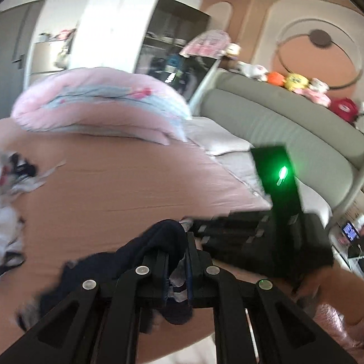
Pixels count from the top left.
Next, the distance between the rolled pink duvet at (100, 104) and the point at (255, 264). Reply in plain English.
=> Roughly 0.807 meters.
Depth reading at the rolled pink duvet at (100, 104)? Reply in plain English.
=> It's roughly 0.658 meters from the lens.
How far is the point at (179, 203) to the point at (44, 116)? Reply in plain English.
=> Around 0.751 meters, point to point.
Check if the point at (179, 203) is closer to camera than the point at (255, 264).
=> no
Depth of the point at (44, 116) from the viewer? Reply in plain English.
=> Roughly 0.576 meters.
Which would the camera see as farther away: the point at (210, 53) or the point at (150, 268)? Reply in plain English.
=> The point at (210, 53), by depth.
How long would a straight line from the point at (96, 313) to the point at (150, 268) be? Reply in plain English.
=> About 0.037 meters, straight-line.
